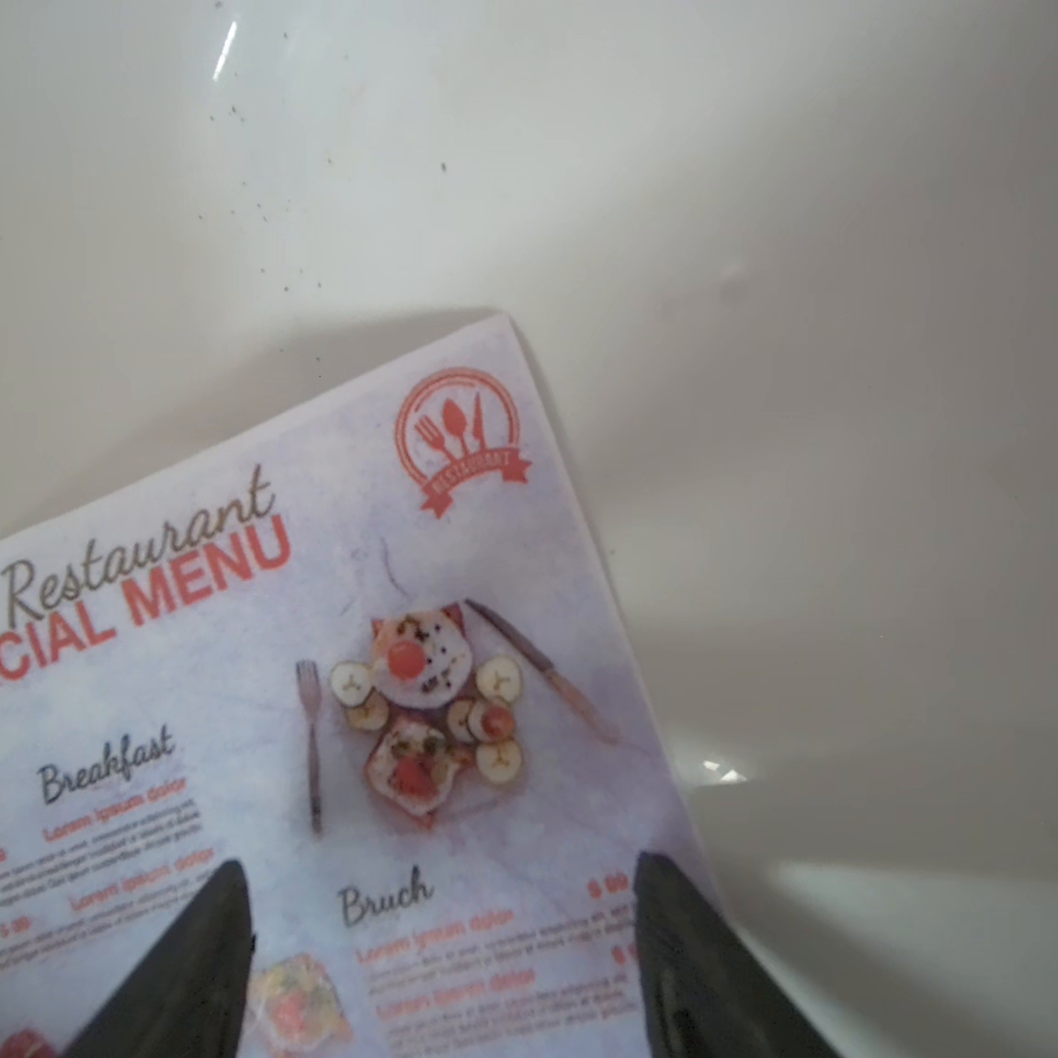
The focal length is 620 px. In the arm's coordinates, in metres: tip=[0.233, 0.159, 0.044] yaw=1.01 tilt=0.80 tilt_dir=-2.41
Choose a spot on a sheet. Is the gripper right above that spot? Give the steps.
Sheet: pixel (269, 727)
Where the gripper would land: (465, 885)
Offset right in the picture ≈ -0.033 m
Offset up in the picture ≈ 0.018 m
Picture right, in the arm's axes = (cos(yaw), sin(yaw)) = (cos(1.01), sin(1.01)) = (0.532, 0.847)
Picture up, in the arm's axes = (-sin(yaw), cos(yaw)) = (-0.847, 0.532)
Move = offset right × picture right + offset up × picture up = -0.033 × (0.532, 0.847) + 0.018 × (-0.847, 0.532) = (-0.033, -0.018) m
New position = tip + move = (0.233, 0.159) + (-0.033, -0.018) = (0.200, 0.141) m
Length of the move = √((-0.033)² + (-0.018)²) = 0.038 m
Lined up (within 0.02 m)? 0.038 ≥ 0.02, so no
